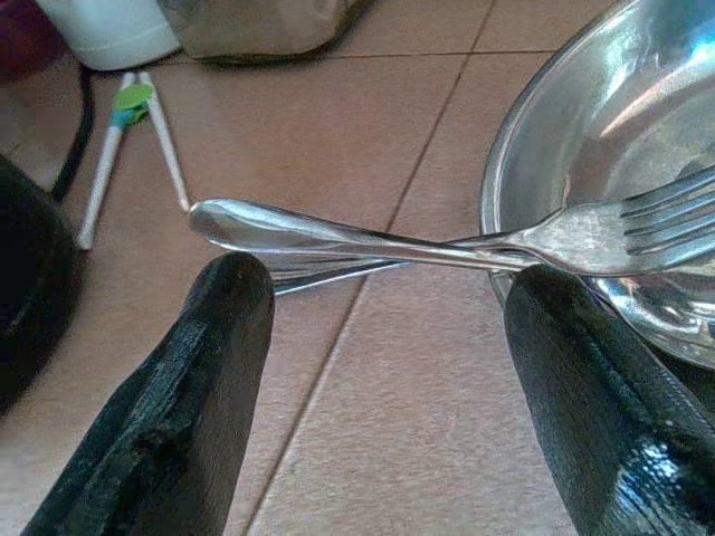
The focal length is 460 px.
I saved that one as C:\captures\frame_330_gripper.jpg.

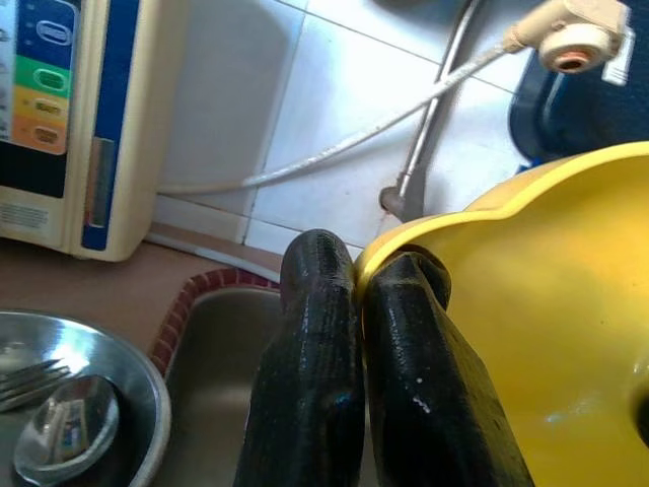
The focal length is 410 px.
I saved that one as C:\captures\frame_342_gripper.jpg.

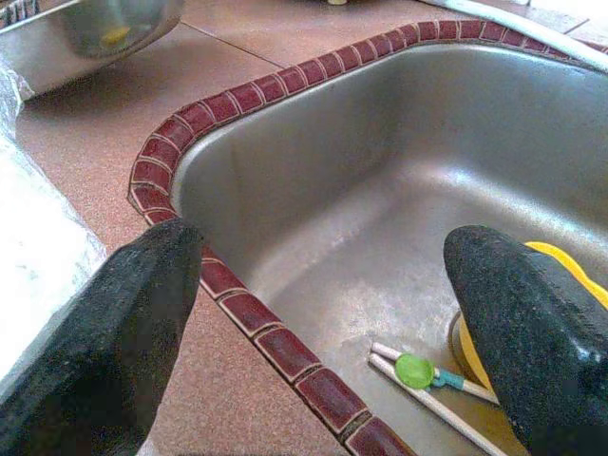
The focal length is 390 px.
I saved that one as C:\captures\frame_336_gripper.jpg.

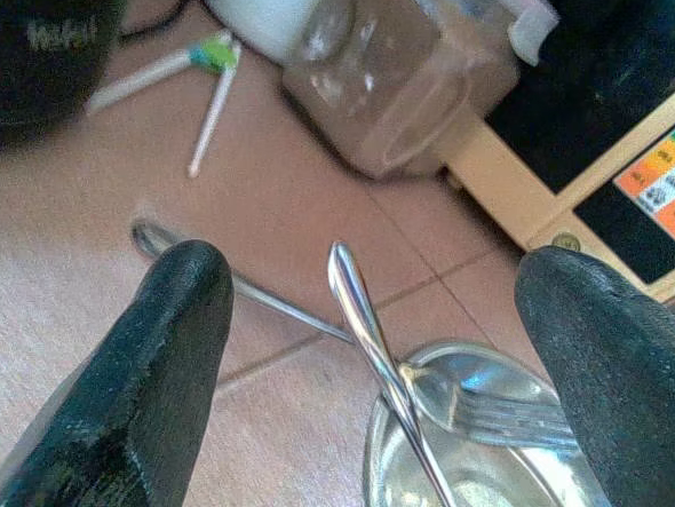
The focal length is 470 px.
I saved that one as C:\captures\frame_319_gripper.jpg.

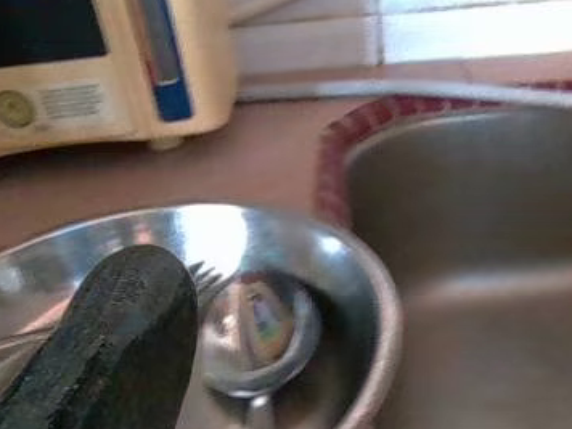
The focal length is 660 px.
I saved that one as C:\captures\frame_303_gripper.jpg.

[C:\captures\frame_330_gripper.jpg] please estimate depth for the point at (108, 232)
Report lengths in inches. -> About 8.9 inches.
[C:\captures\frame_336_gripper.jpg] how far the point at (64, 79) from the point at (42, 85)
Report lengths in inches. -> Around 0.5 inches.
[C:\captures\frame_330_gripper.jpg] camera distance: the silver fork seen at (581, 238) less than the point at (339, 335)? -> Yes
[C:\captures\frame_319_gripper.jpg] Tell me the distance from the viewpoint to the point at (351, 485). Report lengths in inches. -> That's 6.6 inches.
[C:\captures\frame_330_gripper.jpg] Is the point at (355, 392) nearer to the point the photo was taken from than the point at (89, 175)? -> Yes
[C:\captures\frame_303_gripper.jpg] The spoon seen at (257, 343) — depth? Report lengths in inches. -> It's 8.0 inches away.
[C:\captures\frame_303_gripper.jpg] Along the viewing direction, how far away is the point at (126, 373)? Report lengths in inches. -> 2.9 inches from the camera.
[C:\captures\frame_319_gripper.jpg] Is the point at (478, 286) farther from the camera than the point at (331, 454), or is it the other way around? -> The point at (478, 286) is more distant.
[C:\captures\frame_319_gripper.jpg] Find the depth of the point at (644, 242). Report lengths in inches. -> Maybe 11.7 inches.
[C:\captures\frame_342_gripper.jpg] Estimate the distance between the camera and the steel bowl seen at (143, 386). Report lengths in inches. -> Estimated at 8.4 inches.
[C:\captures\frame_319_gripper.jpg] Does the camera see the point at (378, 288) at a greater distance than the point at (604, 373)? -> Yes
